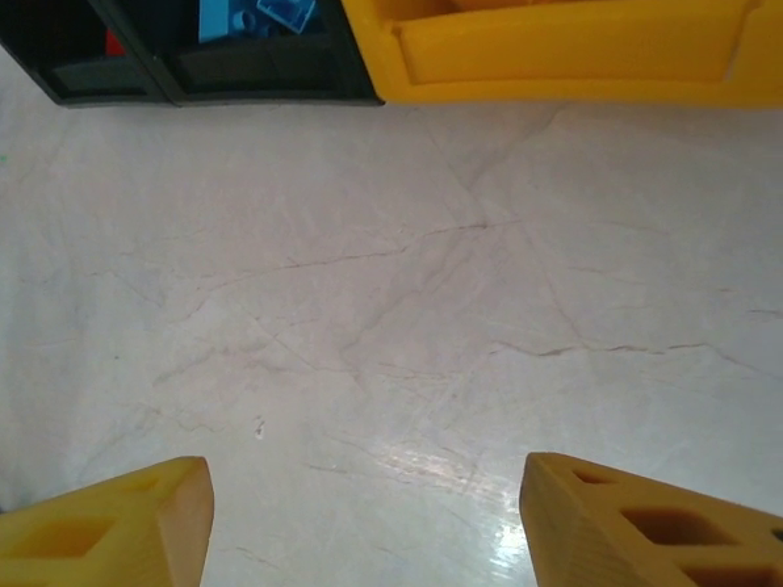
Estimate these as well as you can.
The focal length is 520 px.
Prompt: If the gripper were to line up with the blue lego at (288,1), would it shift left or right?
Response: Left

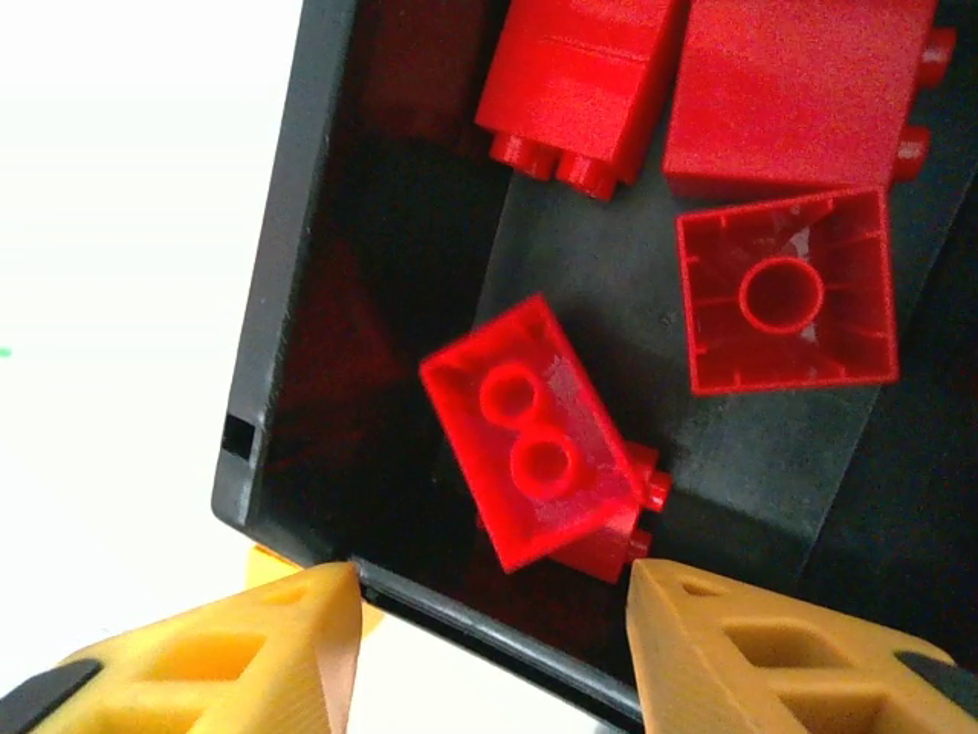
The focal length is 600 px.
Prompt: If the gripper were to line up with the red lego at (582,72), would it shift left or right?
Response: Right

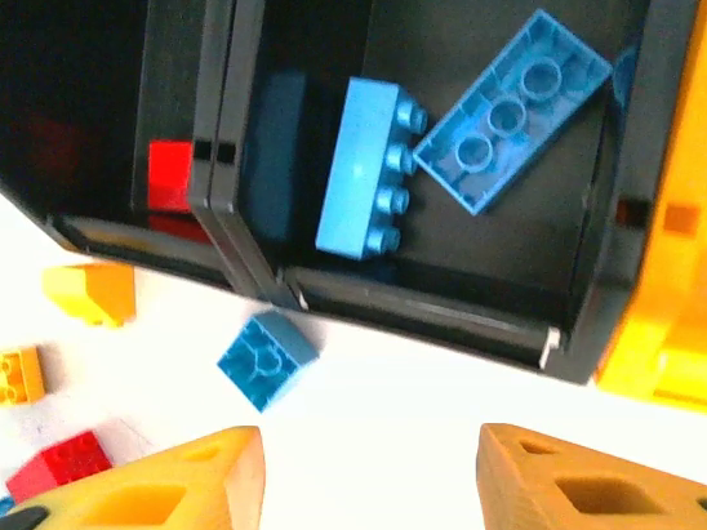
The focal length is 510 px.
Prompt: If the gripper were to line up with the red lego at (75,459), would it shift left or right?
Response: Left

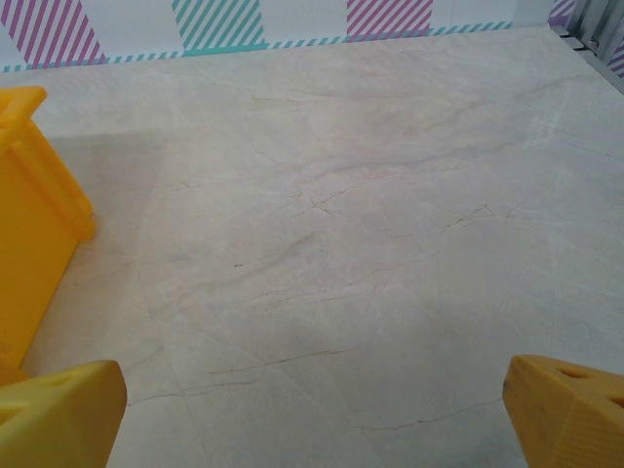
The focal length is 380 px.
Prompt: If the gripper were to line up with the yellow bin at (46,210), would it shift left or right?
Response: Left

